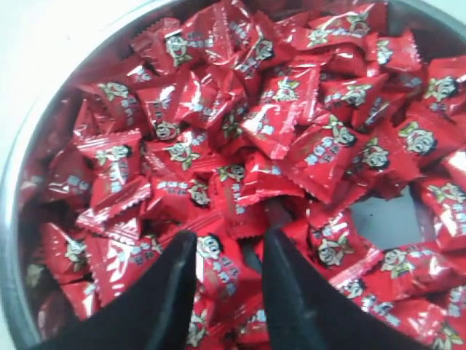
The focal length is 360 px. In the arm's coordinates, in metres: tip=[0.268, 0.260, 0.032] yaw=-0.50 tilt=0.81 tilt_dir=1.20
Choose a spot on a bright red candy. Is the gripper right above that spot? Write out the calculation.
Bright red candy: at (317, 160)
Spot straight below the gripper: (236, 266)
Offset right in the image: about 0.036 m
Offset up in the image: about 0.045 m
Image right, in the arm's axes = (cos(yaw), sin(yaw)) = (cos(-0.50), sin(-0.50)) = (0.878, -0.479)
Image up, in the arm's axes = (-sin(yaw), cos(yaw)) = (0.479, 0.878)
Move = offset right * image right + offset up * image up = 0.036 * (0.878, -0.479) + 0.045 * (0.479, 0.878) = (0.053, 0.022) m
Goal = tip + move = (0.268, 0.260) + (0.053, 0.022) = (0.321, 0.282) m
Length of the move = sqrt(0.053^2 + 0.022^2) = 0.057 m
Lined up (within 0.02 m)? 0.057 >= 0.02, so no
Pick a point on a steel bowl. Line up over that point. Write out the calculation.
Steel bowl: at (440, 36)
Spot straight below the gripper: (236, 266)
Offset right in the image: about 0.100 m
Offset up in the image: about 0.106 m
Image right, in the arm's axes = (cos(yaw), sin(yaw)) = (cos(-0.50), sin(-0.50)) = (0.878, -0.479)
Image up, in the arm's axes = (-sin(yaw), cos(yaw)) = (0.479, 0.878)
Move = offset right * image right + offset up * image up = 0.100 * (0.878, -0.479) + 0.106 * (0.479, 0.878) = (0.139, 0.045) m
Goal = tip + move = (0.268, 0.260) + (0.139, 0.045) = (0.407, 0.305) m
Length of the move = sqrt(0.139^2 + 0.045^2) = 0.146 m
Lined up before the move (within 0.02 m)? 0.146 >= 0.02, so no
